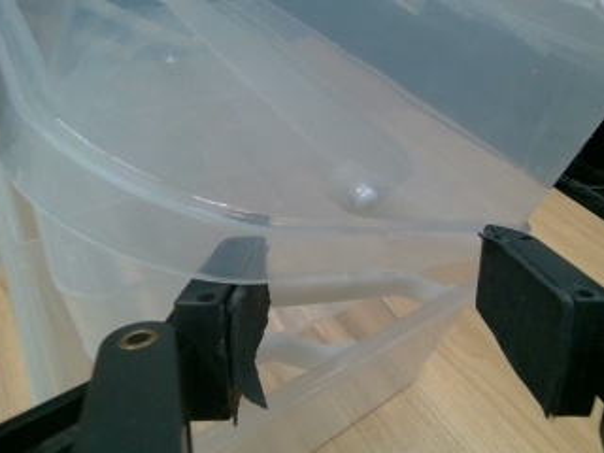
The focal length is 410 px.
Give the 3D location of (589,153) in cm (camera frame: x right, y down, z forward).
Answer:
(129.3, -32.8, 172.5)

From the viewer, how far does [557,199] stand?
40.3 centimetres

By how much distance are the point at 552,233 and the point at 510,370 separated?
0.171 meters

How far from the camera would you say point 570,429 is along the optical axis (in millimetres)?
225

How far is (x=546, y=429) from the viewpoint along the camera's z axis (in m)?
0.223

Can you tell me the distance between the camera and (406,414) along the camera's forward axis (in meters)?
0.224

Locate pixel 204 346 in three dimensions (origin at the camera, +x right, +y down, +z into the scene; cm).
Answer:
(-1.7, 2.1, 7.2)

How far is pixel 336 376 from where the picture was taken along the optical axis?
0.150 m

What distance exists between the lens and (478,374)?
0.805ft

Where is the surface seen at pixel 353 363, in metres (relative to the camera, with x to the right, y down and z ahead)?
(0.019, 0.050, 0.149)

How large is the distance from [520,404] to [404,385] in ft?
0.238

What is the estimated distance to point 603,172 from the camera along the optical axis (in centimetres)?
170.0

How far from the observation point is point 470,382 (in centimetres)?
24.1

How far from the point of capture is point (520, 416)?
8.98 inches

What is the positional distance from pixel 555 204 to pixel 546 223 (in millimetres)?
42

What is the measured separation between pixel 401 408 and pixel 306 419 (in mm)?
81
